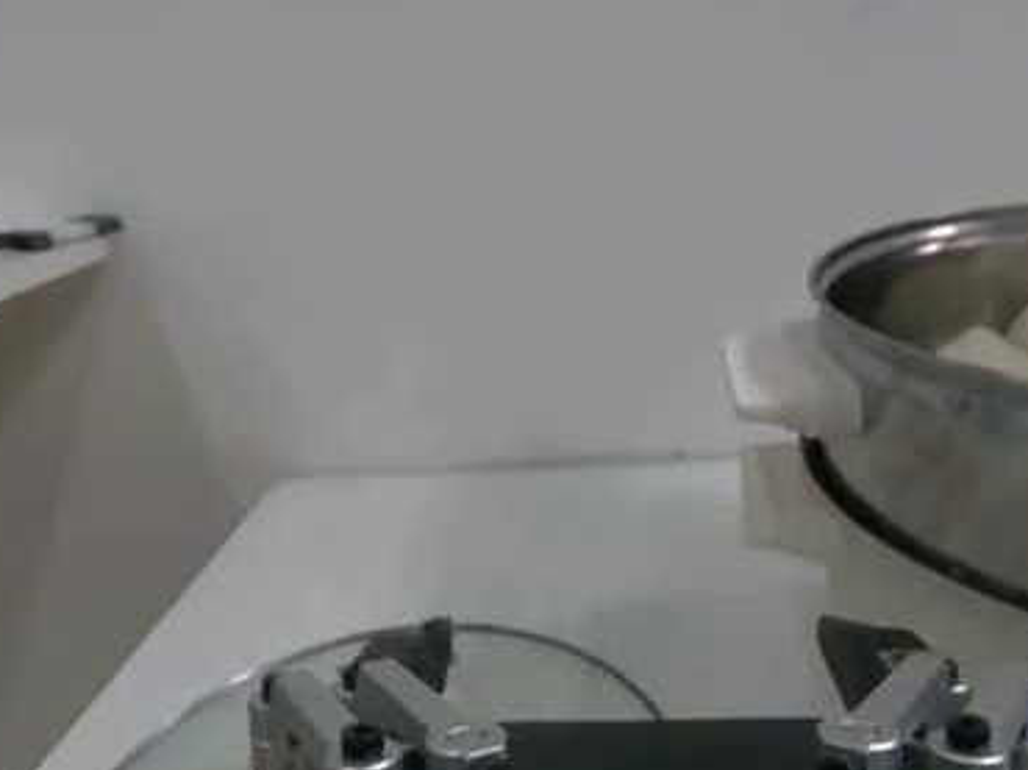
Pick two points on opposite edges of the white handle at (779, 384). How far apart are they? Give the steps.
Actual span ≈ 4.2 cm
Opposite edges: (730, 394), (845, 373)
Span in the image = √((845 − 730)² + (394 − 373)²) = 117 px
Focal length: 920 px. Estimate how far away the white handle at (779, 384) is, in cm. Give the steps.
Distance from the camera = focal length × actual span / span in the image = 920 × 4.2 / 117 = 33.0 cm
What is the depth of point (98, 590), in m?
0.801
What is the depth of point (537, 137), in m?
0.644
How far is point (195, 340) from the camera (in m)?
0.716
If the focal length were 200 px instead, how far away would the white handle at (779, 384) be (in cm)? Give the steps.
Distance from the camera = focal length × actual span / span in the image = 200 × 4.2 / 117 = 7.2 cm
